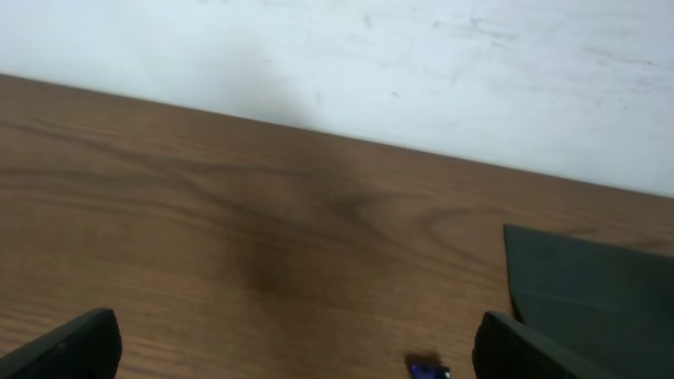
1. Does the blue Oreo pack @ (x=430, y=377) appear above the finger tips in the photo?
no
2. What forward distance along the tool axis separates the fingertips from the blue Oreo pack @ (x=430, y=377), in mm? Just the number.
157
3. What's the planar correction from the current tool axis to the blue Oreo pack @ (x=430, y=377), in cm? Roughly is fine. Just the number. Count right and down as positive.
[12, 21]
